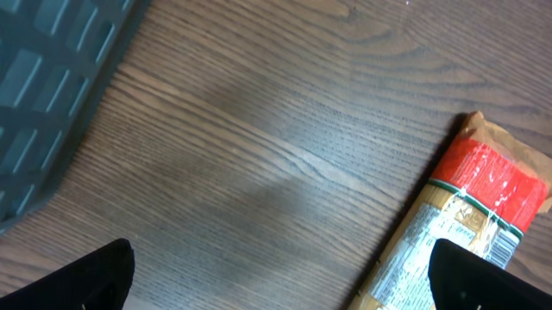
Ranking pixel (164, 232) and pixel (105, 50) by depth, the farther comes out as pixel (164, 232).
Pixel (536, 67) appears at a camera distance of 24.0 cm.
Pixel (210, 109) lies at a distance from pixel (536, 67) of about 27.9 cm.
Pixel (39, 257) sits 21.1 cm from the camera.
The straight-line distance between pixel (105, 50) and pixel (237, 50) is 9.2 cm.
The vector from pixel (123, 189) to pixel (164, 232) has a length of 4.5 cm.
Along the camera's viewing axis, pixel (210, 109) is 22.0 cm out.
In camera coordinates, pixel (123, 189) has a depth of 21.5 cm.
